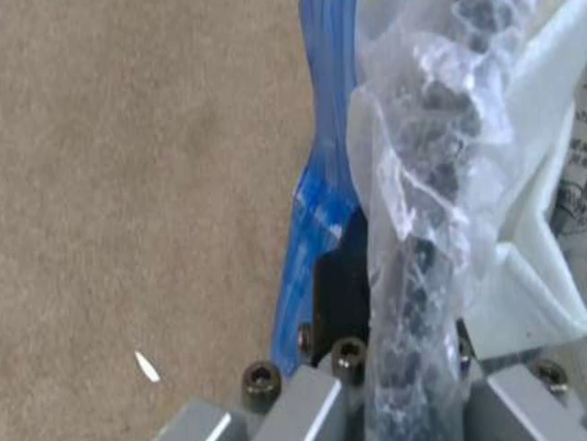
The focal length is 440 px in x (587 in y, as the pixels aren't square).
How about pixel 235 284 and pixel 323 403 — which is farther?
pixel 235 284

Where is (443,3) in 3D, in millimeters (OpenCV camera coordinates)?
(30, -32, 86)

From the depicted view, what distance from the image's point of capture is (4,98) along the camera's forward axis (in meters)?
0.46

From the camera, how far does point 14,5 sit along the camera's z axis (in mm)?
471

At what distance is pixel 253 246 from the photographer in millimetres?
465

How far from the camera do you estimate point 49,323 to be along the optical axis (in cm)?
43.5

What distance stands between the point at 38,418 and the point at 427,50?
0.46 m

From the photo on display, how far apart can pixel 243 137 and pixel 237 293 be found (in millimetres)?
123

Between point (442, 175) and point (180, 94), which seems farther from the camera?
point (180, 94)

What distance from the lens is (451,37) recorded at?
83 mm

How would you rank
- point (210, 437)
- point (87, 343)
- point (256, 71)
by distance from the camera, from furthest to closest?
point (256, 71)
point (87, 343)
point (210, 437)

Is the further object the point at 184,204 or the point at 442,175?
the point at 184,204

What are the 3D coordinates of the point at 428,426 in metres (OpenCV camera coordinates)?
(0.027, 0.031, 0.086)

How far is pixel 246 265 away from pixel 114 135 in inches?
6.50

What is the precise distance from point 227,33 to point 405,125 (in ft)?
1.42

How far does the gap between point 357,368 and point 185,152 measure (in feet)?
1.30

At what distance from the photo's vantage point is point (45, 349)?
431 mm

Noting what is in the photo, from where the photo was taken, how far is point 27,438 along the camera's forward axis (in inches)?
16.43

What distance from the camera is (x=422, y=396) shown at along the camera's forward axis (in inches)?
3.39

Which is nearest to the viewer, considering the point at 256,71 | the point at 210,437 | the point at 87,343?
the point at 210,437

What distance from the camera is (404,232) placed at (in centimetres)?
8.5

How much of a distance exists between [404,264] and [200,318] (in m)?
0.39

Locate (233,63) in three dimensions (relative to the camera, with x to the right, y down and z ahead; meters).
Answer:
(-0.062, -0.126, 0.486)
